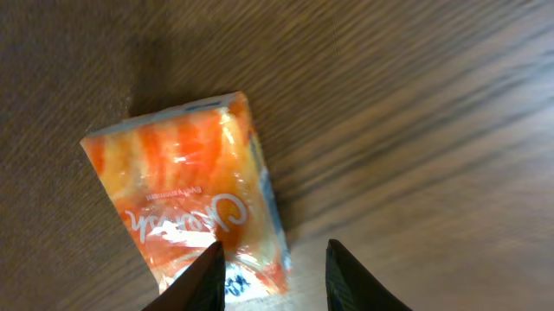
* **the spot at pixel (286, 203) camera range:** 4.4 inches.
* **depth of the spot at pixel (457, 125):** 3.5 inches.
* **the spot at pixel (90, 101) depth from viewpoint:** 4.5 inches.
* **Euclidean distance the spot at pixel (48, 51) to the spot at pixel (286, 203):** 4.4 inches.
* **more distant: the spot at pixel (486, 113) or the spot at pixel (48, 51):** The spot at pixel (48, 51).
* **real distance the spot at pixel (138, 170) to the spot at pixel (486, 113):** 4.3 inches.
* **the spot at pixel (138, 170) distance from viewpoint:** 3.4 inches.
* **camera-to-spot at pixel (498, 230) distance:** 3.9 inches.
